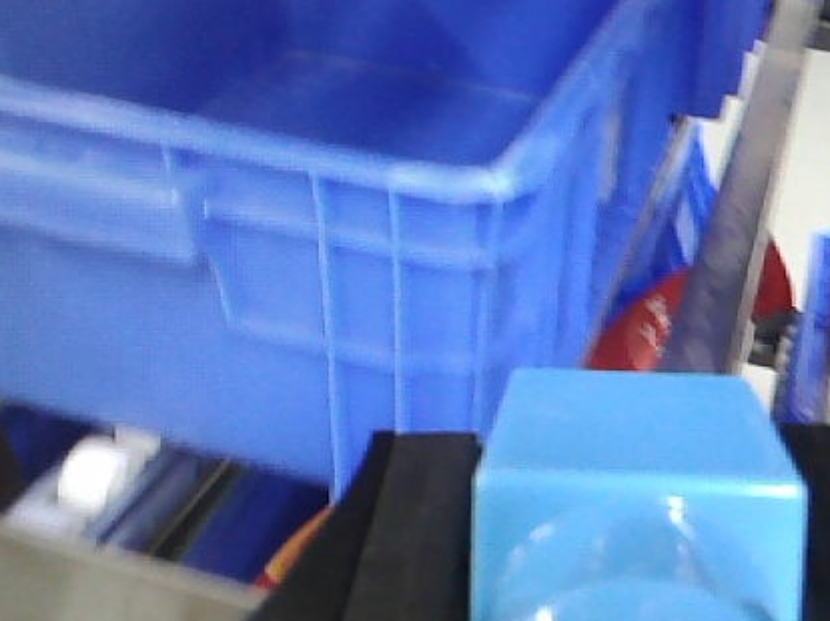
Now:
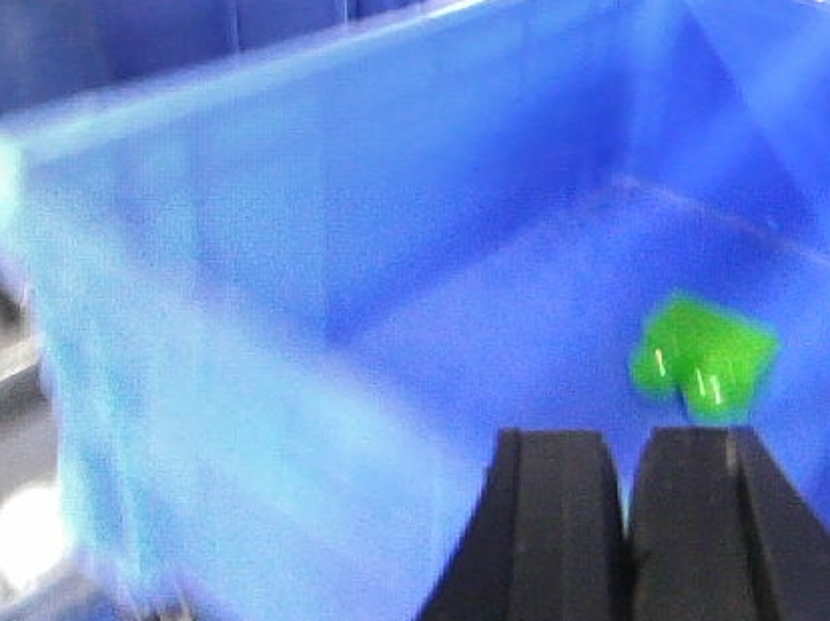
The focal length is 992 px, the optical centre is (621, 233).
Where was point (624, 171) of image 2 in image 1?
[294, 45]
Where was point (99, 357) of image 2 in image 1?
out of view
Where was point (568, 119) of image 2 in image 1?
out of view
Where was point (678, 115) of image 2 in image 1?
out of view
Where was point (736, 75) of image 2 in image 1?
out of view
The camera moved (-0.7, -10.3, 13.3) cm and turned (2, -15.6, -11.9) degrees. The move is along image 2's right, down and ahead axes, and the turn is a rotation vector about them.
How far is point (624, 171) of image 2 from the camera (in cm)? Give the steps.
In image 1: (294, 45)
Lens distortion: small
With the camera's turn undone = (294, 45) rotated by (-2, 15.6, 11.9) degrees = (614, 55)
Parallax in y = 55 - 171 = -116 px
Pixels from centre = 55 - 233 = -178 px
Depth = (focal length * move down - pixels from centre * move ahead) / parallax = (992 * (-10.3) - (-178) * 13.3) / (-116) = (-10217.6 - (-2367.4)) / (-116) = -7850.2 / (-116) = 67.7 cm
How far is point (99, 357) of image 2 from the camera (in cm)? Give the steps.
In image 1: out of view, so can't triangulate
Depth ≈ 30.8 cm
